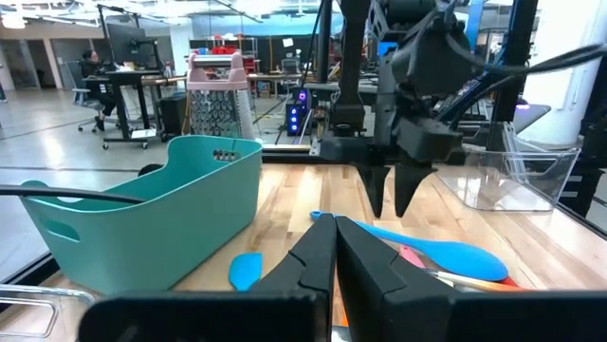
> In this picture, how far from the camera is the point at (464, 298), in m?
Its depth is about 0.036 m.
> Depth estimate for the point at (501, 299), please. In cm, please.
Maybe 3.5 cm.
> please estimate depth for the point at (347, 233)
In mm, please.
92 mm.
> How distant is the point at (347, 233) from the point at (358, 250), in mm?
Around 12 mm.
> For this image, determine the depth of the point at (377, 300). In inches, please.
Approximately 2.5 in.
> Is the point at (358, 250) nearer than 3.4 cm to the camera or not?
no
